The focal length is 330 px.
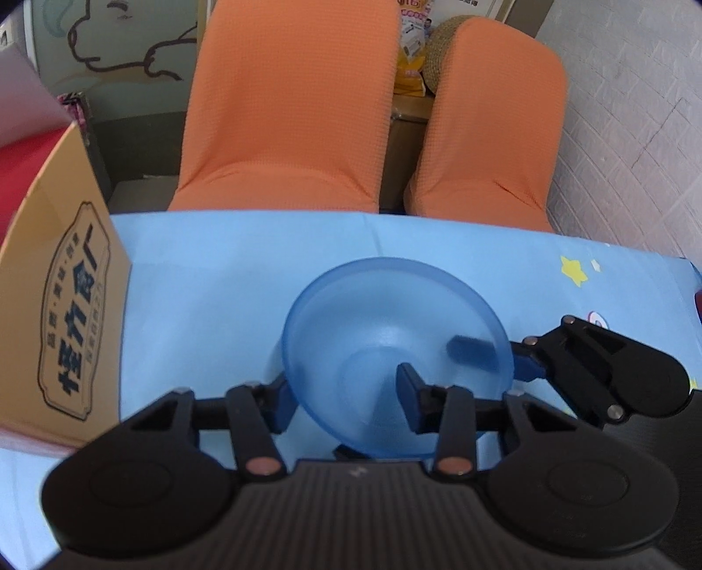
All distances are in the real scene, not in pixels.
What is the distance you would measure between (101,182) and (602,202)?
1771mm

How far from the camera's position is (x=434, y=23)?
0.728 m

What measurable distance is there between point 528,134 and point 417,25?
1.517ft

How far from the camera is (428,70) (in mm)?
815

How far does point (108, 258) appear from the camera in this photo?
0.450 feet

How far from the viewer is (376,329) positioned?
0.167 metres

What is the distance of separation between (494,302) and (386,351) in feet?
0.347

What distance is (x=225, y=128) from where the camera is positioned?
1.684ft

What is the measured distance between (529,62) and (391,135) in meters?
0.438

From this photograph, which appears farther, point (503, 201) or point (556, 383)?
point (503, 201)

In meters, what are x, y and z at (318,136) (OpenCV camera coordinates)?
(-0.080, -0.291, 0.555)

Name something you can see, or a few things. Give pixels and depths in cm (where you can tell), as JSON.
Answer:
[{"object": "tan cardboard box", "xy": [65, 325]}, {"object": "translucent blue bowl", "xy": [386, 333], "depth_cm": 16.8}, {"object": "light blue tablecloth", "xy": [197, 307], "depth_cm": 17.3}]

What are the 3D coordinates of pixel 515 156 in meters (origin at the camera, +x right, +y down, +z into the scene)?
(0.369, -0.328, 0.676)

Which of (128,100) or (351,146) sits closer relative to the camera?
(351,146)

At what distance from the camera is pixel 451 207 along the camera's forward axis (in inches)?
26.27

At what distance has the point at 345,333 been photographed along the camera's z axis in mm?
162

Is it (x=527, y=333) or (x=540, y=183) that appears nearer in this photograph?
(x=527, y=333)

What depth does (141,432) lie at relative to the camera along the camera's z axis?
0.062 m
